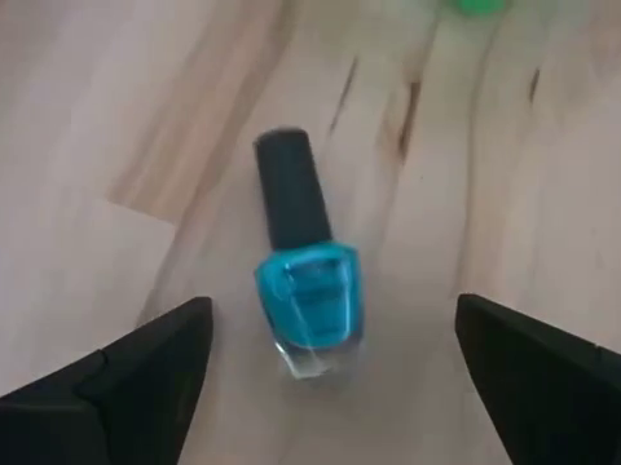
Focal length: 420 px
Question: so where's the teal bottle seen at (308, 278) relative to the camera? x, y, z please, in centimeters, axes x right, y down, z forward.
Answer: (0.2, 1.0, 10.4)

